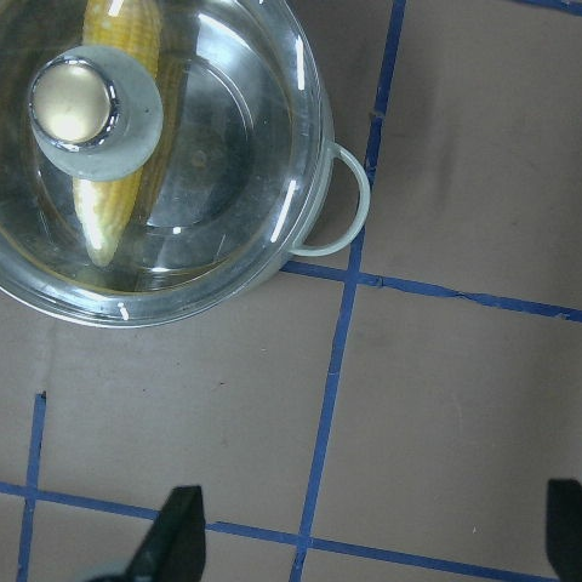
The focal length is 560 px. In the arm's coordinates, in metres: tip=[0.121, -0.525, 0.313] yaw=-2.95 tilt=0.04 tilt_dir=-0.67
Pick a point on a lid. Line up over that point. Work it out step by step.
Lid: pixel (118, 190)
Where the gripper would land: (356, 336)
Offset right in the picture ≈ -0.162 m
Offset up in the picture ≈ 0.116 m
Picture right, in the arm's axes = (cos(yaw), sin(yaw)) = (cos(-2.95), sin(-2.95)) = (-0.982, -0.190)
Picture up, in the arm's axes = (-sin(yaw), cos(yaw)) = (0.190, -0.982)
Move = offset right · picture right + offset up · picture up = -0.162 · (-0.982, -0.190) + 0.116 · (0.190, -0.982) = (0.181, -0.083) m
Target = tip + move = (0.121, -0.525) + (0.181, -0.083) = (0.302, -0.608) m
Distance to move = √(0.181² + (-0.083)²) = 0.199 m
Lined up already (within 0.02 m)? 0.199 ≥ 0.02, so no
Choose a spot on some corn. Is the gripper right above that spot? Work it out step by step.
Corn: pixel (126, 24)
Where the gripper would land: (356, 336)
Offset right in the picture ≈ -0.145 m
Offset up in the picture ≈ 0.218 m
Picture right, in the arm's axes = (cos(yaw), sin(yaw)) = (cos(-2.95), sin(-2.95)) = (-0.982, -0.190)
Picture up, in the arm's axes = (-sin(yaw), cos(yaw)) = (0.190, -0.982)
Move = offset right · picture right + offset up · picture up = -0.145 · (-0.982, -0.190) + 0.218 · (0.190, -0.982) = (0.184, -0.187) m
Target = tip + move = (0.121, -0.525) + (0.184, -0.187) = (0.305, -0.712) m
Distance to move = √(0.184² + (-0.187)²) = 0.262 m
Lined up (within 0.02 m)? 0.262 ≥ 0.02, so no
